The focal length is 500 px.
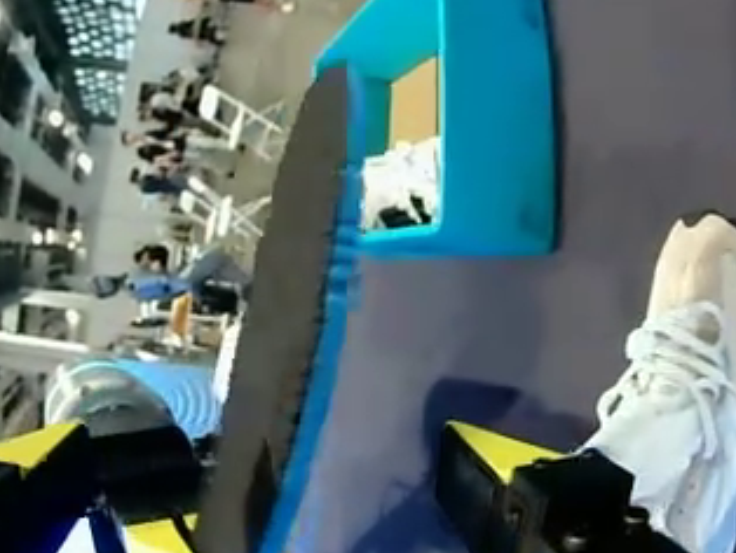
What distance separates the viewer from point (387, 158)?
1.787 ft

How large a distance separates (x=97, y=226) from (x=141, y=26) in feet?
9.660

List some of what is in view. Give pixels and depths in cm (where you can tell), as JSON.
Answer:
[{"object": "teal box", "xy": [458, 97], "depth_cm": 39.5}, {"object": "shoe", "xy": [706, 376]}, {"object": "insole", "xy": [294, 308]}]

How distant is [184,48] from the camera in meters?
6.045

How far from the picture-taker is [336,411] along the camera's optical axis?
2.824 ft

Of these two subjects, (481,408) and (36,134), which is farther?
(36,134)

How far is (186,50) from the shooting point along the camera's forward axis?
606.1 centimetres

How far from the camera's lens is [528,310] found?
1.562ft

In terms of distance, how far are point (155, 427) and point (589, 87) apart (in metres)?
0.451

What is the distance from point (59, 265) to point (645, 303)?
7.512 m

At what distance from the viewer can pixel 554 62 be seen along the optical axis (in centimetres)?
45.2

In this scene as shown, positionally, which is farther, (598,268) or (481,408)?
(481,408)

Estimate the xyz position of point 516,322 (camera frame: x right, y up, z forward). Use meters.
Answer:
(0.154, -0.047, 0.489)

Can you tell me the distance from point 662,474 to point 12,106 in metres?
8.222

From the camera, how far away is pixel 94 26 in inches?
231.32

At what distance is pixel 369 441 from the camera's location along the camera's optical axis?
0.740 metres

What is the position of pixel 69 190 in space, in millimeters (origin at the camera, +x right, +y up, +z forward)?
(-4466, 1285, 6376)

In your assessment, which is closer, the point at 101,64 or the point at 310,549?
the point at 310,549
